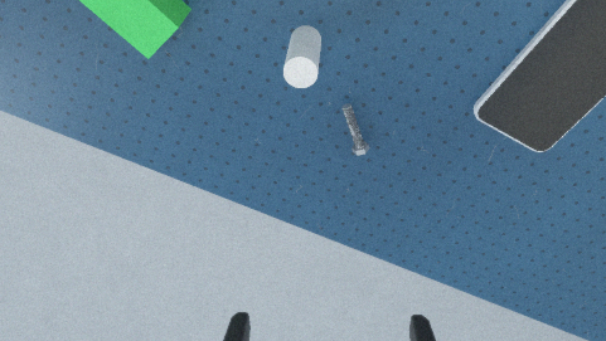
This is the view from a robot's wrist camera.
| farther from lens, point (x=209, y=188) or the cylinder at (x=303, y=57) | point (x=209, y=188) |
| greater camera distance (the bolt at (x=354, y=131), the block at (x=131, y=0)) | the bolt |
| farther one between point (x=268, y=229) and the phone at (x=591, y=43) | point (x=268, y=229) |
| depth at point (x=202, y=256) | 170.7 centimeters |
| point (x=156, y=67) depth (from camera) | 40.0 centimeters |
| point (x=452, y=185) depth value | 44.9 centimeters |
| Euclidean the phone at (x=591, y=43)–the block at (x=131, y=0) | 31.4 centimeters |
